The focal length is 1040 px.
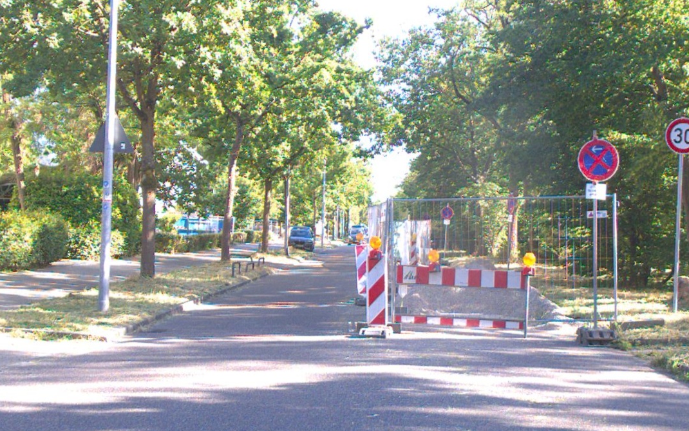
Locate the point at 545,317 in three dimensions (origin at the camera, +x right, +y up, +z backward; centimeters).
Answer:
(309, -150, -1598)

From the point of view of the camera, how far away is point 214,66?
2675cm

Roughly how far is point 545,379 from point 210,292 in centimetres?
1447

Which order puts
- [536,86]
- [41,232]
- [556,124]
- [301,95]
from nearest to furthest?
1. [536,86]
2. [556,124]
3. [41,232]
4. [301,95]

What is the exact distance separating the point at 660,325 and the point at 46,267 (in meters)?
22.4

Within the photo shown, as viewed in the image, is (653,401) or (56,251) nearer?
(653,401)

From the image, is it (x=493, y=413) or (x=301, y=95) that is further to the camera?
(x=301, y=95)

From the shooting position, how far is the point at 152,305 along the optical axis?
64.5ft

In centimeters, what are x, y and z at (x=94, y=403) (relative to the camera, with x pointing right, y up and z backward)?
(-228, -163, -944)

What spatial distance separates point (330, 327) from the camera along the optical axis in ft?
55.3

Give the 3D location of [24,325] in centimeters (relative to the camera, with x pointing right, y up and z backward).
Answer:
(-481, -157, -1555)

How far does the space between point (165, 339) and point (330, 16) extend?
24412 millimetres

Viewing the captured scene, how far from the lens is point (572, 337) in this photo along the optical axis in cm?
1592

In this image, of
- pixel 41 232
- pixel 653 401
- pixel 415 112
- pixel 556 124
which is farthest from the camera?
pixel 415 112

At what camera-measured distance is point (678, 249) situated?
2658cm

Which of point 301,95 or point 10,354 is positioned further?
point 301,95

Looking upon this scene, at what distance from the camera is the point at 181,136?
4379 centimetres

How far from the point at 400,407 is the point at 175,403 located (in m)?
2.03

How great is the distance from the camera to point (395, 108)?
5623 cm

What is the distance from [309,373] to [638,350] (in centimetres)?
527

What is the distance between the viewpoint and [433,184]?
225ft

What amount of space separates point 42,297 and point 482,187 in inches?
1351

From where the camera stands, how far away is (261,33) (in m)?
25.4
